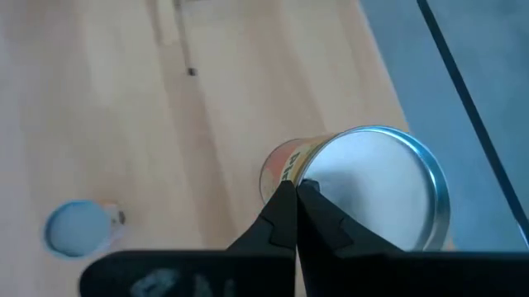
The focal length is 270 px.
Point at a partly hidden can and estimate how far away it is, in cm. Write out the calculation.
Location: (83, 227)
Endpoints: (83, 200), (83, 256)
Apparent span = 256 - 200 = 56 px
Physical span ≈ 6.2 cm
Distance from the camera = focal length · physical span / apparent span = 270 · 6.2 / 56 = 29.9 cm
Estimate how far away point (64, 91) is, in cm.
36.4
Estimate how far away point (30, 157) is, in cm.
34.2
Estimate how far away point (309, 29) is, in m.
0.269
